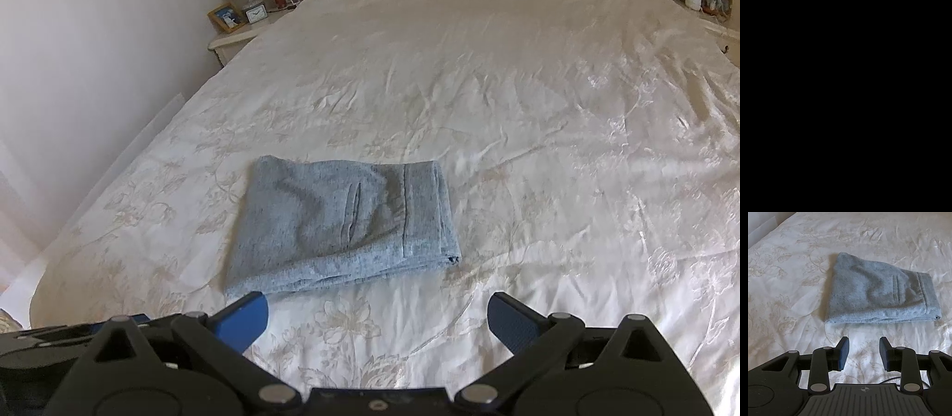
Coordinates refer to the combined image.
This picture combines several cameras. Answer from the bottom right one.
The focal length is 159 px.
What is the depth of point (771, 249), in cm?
52.1
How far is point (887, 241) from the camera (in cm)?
56.7
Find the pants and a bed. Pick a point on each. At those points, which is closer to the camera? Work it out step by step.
Pants: at (881, 292), depth ≈ 40.1 cm
Bed: at (940, 233), depth ≈ 66.7 cm
Comparison: 40.1 < 66.7
Closer to the camera: pants
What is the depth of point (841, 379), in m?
0.292
